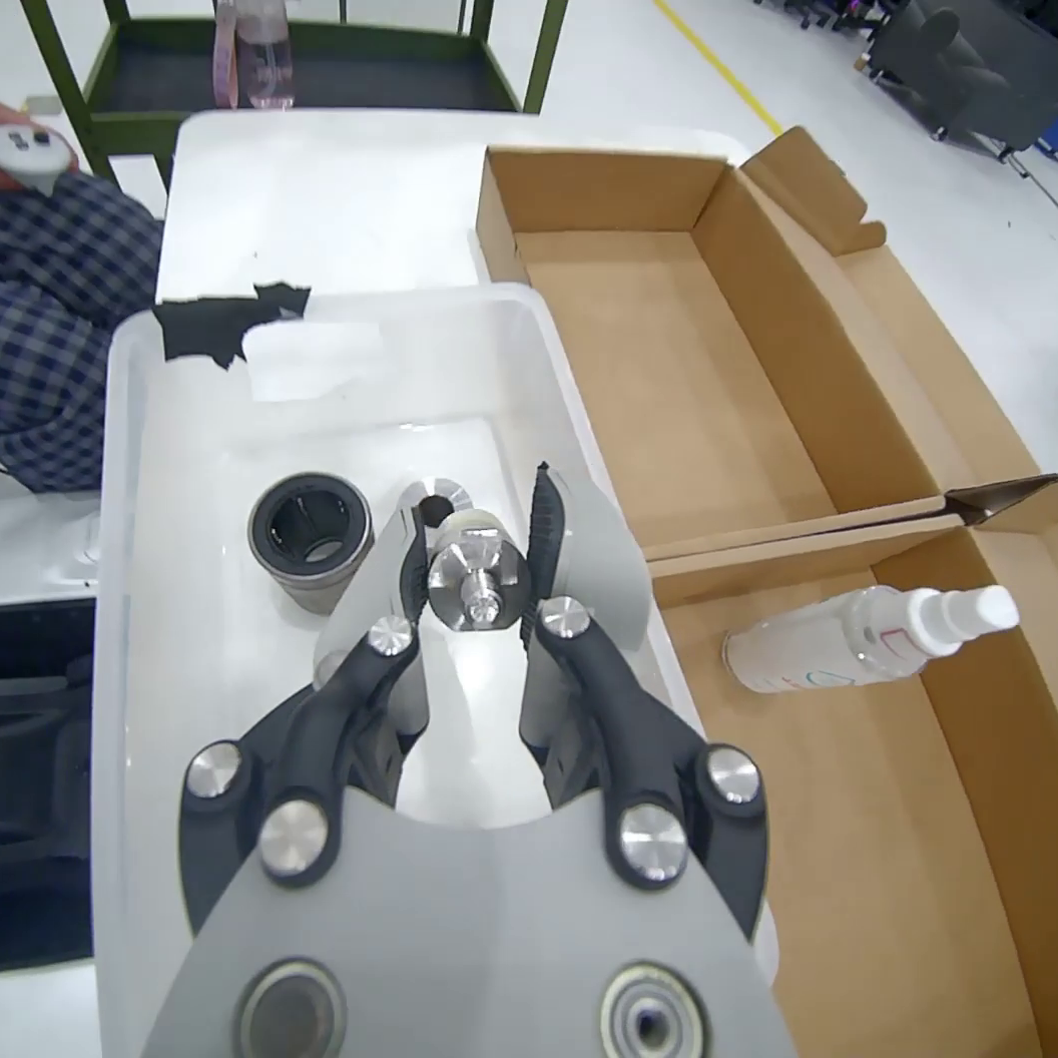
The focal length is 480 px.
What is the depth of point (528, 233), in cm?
40.2
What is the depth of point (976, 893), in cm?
23.7
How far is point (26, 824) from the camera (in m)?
0.43
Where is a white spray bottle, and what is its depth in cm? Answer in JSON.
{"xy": [878, 633], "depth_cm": 18.2}
